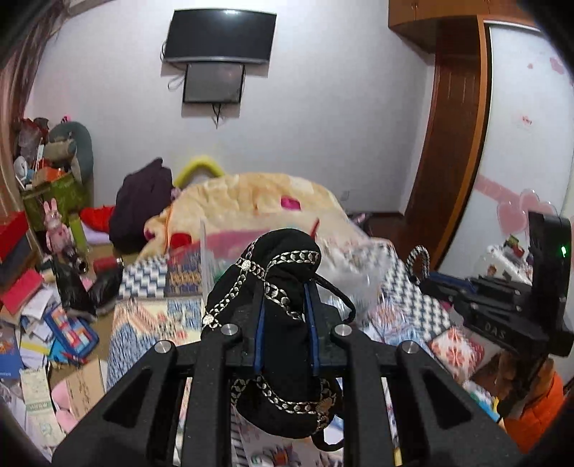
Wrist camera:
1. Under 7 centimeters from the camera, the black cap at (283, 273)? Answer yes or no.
No.
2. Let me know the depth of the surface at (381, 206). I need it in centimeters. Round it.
229 centimeters, roughly.
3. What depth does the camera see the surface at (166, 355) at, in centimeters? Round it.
Approximately 6 centimeters.
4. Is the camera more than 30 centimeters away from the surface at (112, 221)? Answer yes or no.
Yes.
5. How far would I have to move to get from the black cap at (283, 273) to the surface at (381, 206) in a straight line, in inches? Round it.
About 96 inches, straight-line.
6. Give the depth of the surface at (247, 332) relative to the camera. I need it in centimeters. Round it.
It's 8 centimeters away.
